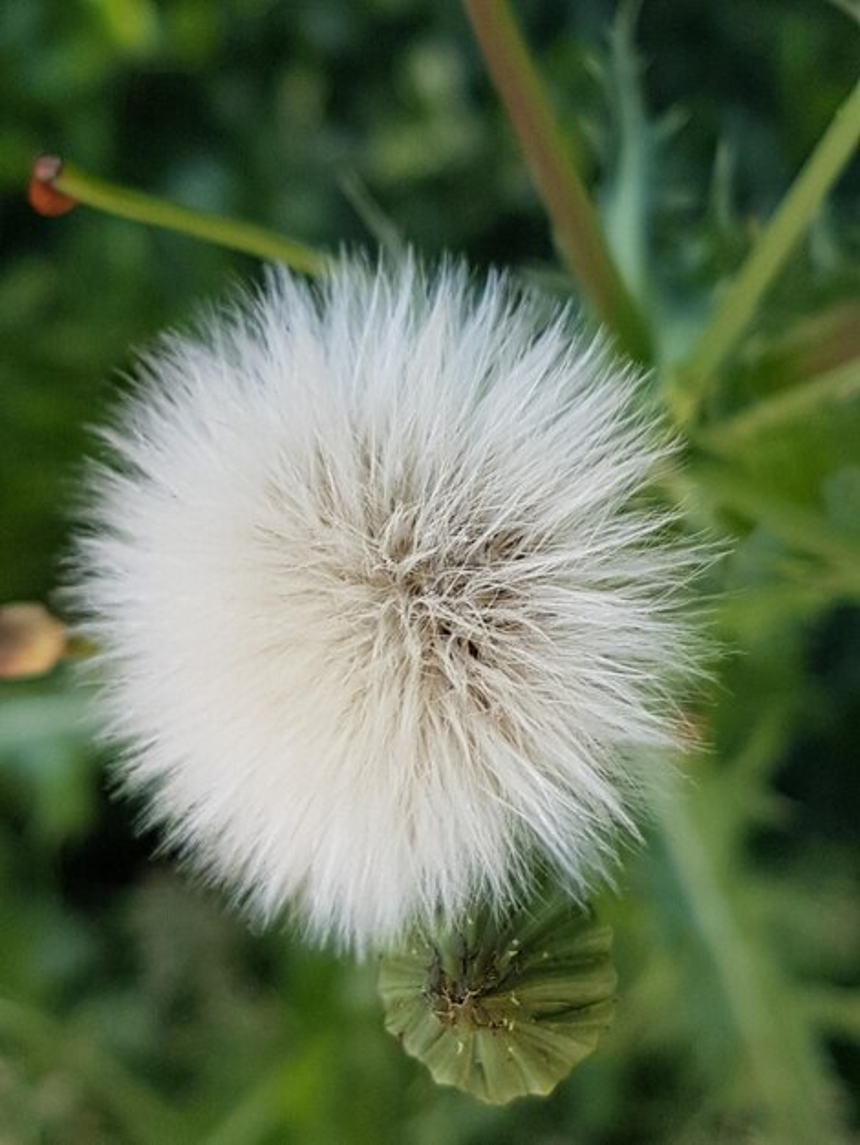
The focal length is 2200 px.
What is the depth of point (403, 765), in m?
0.10
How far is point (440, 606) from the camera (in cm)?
10.2
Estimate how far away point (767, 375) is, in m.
0.12
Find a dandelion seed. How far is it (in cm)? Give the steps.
Position in the image: (383, 597)
Edge pixels: (355, 267), (410, 926)
Size in pixels = √((410 - 355)² + (926 - 267)²) = 661 px
True size ≈ 3.1 cm
Distance from the camera = focal length · true size / size in pixels = 2200 · 3.1 / 661 = 10.3 cm
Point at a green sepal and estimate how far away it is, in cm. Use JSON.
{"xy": [504, 999], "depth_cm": 9.2}
